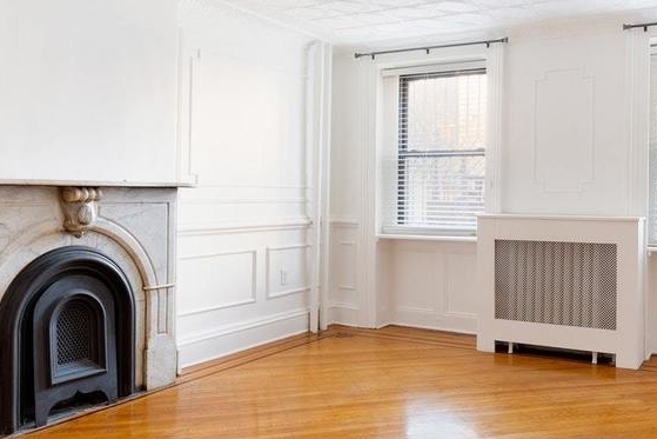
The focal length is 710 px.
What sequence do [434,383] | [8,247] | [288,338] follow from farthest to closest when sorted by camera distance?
[288,338] > [434,383] > [8,247]

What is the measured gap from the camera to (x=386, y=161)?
648cm

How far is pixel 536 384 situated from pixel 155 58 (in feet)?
10.6

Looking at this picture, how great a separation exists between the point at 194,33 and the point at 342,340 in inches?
104

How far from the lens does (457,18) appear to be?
211 inches

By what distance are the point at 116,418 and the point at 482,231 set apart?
2.99 meters

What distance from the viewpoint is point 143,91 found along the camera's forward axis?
4.59m

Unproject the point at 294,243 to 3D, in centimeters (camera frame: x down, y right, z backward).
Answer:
(20, -27, -610)

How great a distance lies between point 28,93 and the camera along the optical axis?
3919 mm

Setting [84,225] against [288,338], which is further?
[288,338]

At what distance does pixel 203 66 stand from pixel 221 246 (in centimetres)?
130

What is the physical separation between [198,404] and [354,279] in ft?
8.56

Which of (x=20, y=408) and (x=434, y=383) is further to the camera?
(x=434, y=383)

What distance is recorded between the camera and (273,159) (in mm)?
5814

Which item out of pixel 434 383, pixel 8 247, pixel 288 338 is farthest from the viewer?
pixel 288 338

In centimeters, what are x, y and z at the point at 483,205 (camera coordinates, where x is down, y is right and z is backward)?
(-12, 131, -592)

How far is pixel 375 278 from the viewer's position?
639cm

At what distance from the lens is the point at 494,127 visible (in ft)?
18.9

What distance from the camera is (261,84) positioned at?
5665mm

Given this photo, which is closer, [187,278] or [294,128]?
[187,278]

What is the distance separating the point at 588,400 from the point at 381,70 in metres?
3.45

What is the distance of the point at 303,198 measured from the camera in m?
6.17

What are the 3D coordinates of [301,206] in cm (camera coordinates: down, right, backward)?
(-11, -22, -615)
